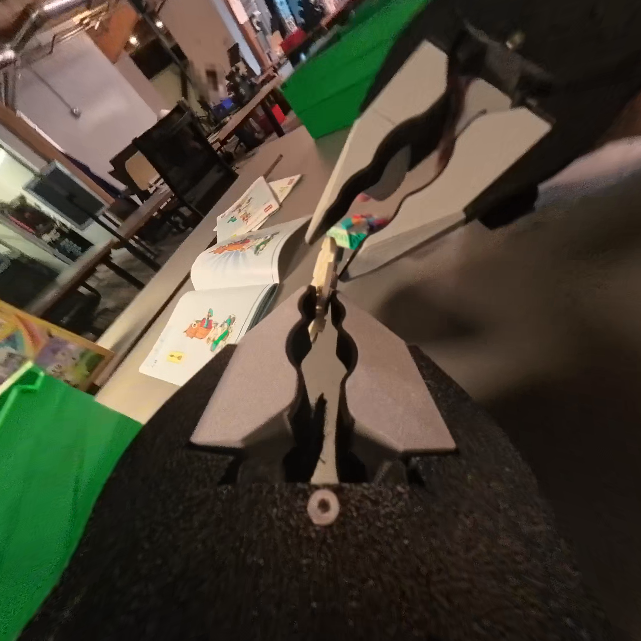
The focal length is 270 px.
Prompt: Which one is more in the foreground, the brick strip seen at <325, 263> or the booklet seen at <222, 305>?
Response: brick strip

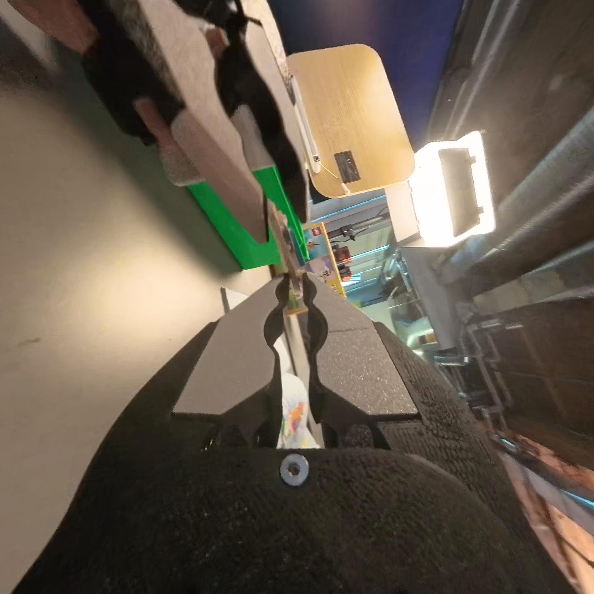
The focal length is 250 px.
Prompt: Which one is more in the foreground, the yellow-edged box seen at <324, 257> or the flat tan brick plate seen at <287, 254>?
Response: flat tan brick plate

